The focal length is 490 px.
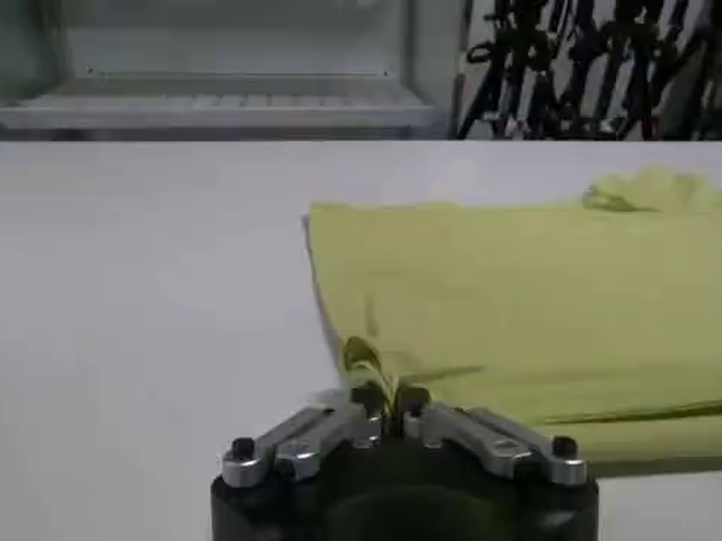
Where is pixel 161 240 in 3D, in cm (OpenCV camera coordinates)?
(-15.6, -2.3, 37.8)

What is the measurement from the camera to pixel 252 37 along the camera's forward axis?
1.287 m

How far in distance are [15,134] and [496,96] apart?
113.0 cm

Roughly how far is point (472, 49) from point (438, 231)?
3.843ft

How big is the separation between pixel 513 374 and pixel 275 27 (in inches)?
50.97

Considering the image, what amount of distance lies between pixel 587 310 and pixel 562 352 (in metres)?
0.047

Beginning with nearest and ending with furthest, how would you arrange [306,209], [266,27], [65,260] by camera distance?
1. [65,260]
2. [306,209]
3. [266,27]

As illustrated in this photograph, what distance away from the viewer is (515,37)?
3.816 feet

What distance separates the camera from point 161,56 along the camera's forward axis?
4.192 ft

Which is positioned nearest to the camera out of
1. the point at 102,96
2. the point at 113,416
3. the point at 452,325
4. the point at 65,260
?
the point at 113,416

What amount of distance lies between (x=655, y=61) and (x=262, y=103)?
113.4 cm

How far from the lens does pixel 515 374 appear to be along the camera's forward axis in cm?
22.9

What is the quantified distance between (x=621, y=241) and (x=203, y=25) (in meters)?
1.241

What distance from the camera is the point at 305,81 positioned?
125.1 cm

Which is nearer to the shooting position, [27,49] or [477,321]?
[477,321]

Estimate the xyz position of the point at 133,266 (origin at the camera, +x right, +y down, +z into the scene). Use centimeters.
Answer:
(-16.3, -0.3, 34.4)

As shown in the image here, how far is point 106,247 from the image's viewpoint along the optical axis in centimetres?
36.6

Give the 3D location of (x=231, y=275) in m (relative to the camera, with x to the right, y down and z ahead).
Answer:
(-0.090, 0.004, 0.337)

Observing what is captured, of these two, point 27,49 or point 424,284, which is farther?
point 27,49

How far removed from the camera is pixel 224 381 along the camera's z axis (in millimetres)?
249

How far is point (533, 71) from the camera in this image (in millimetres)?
1098

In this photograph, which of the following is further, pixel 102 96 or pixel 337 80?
pixel 337 80

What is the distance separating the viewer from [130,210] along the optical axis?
42.4cm
